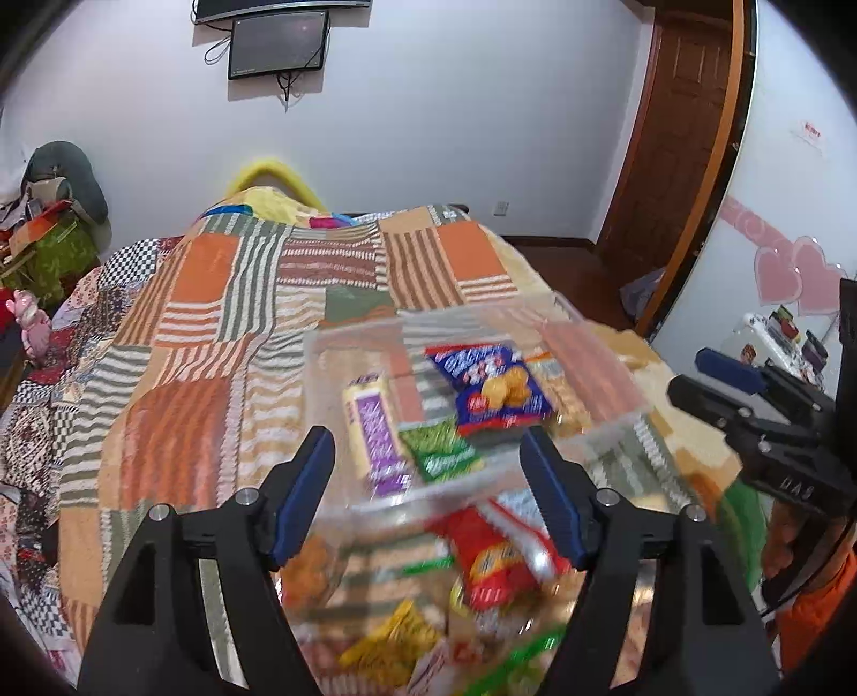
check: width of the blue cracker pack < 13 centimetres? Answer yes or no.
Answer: yes
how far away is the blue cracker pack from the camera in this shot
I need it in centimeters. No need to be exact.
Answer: 25
